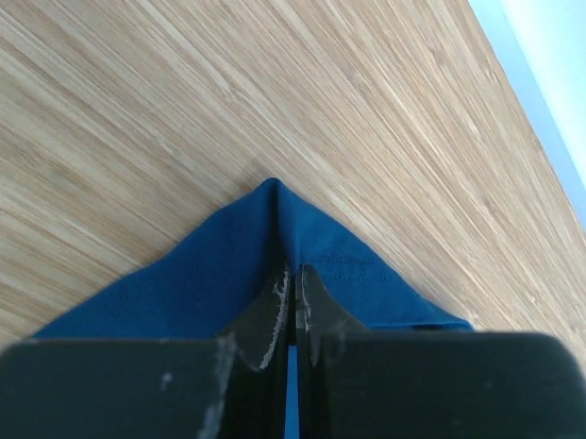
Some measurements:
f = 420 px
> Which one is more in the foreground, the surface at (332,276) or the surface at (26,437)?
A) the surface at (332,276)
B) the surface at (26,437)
B)
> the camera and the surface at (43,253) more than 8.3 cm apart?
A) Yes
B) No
A)
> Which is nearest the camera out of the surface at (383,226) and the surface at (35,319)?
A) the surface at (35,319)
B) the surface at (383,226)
A)
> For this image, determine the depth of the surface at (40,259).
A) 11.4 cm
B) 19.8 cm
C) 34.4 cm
A)
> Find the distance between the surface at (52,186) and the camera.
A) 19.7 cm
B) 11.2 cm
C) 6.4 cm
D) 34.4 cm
B)
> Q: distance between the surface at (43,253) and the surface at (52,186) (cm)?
1.8 cm
